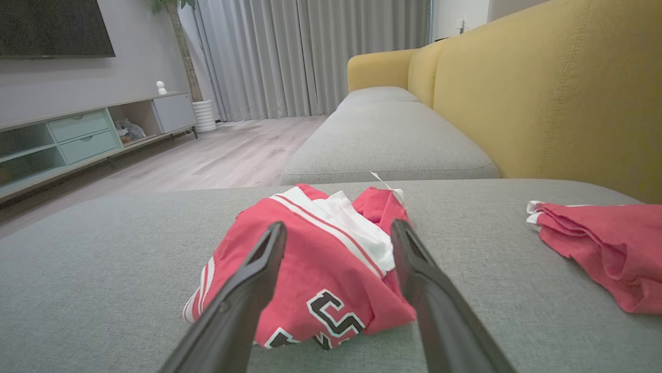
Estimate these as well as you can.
<question>Which one is more distant from the lens: the point at (443, 125) or the point at (409, 214)?</question>
<answer>The point at (443, 125)</answer>
<question>quick q: the point at (472, 288) farther from cam than the point at (118, 69)? Yes or no?</question>
<answer>No</answer>
<question>How far apart, point to point, are the point at (223, 94) and the point at (409, 214)?</question>
<answer>4.13 m</answer>
